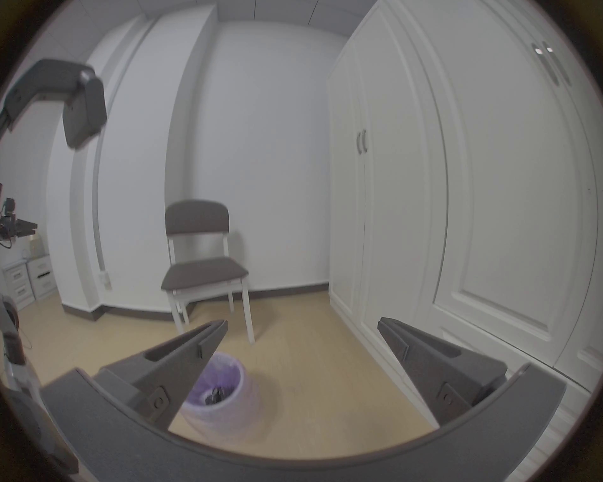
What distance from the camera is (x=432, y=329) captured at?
14.77 inches

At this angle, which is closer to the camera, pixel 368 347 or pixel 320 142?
pixel 368 347

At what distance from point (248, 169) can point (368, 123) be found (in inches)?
33.62

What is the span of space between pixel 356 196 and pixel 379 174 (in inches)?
7.62

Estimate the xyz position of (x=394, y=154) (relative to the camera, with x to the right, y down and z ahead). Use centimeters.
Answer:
(34.0, -31.8, 51.0)

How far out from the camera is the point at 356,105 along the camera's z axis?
0.664m

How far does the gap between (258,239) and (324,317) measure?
734 mm

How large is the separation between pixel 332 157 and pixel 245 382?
1.199m

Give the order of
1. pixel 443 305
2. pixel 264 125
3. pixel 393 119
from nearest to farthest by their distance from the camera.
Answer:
1. pixel 443 305
2. pixel 393 119
3. pixel 264 125

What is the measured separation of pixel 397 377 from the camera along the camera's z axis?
1.637 feet

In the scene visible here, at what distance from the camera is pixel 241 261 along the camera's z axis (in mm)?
1206

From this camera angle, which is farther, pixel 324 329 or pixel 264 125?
pixel 264 125

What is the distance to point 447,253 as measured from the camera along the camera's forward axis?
13.87 inches

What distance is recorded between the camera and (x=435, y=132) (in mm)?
334

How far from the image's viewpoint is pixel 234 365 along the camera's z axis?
0.426m

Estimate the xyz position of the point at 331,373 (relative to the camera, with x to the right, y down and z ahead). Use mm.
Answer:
(137, 598, 612)

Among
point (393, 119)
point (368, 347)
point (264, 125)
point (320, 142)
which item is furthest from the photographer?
point (320, 142)

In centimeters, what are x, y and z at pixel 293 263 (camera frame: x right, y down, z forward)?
(-6.1, 18.0, 131.6)

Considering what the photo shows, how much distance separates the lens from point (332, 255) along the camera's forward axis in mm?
1116

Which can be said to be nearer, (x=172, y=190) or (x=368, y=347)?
(x=368, y=347)

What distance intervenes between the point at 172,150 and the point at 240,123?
538 mm

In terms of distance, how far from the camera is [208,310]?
1.077 meters

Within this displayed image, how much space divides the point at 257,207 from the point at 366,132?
864mm
